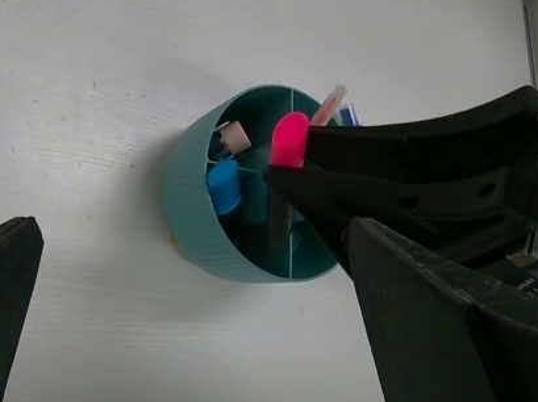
Along the gripper's forward direction, how far do the fingertips have left to the teal organizer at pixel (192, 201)? Tell me briefly. 12.7 centimetres.
Relative to my fingertips, how far to the side is the teal organizer? Tell me briefly. Probably 0.8 centimetres left.
